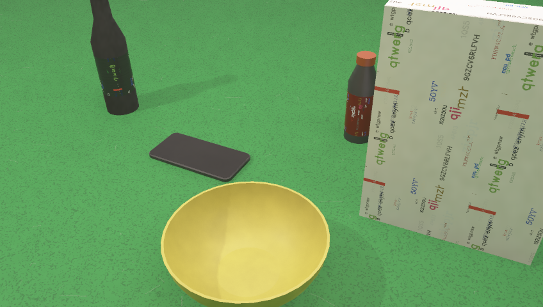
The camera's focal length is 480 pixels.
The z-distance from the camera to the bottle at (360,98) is 75.8 cm.
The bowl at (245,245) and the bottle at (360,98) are 30.6 cm apart.
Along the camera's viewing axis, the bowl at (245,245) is 61.3 cm out.
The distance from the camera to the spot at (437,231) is 61.6 cm.
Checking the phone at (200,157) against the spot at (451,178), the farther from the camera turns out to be the phone at (200,157).
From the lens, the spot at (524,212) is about 54.8 cm away.
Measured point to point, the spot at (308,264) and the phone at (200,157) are 29.0 cm apart.
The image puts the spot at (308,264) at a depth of 56.0 cm.
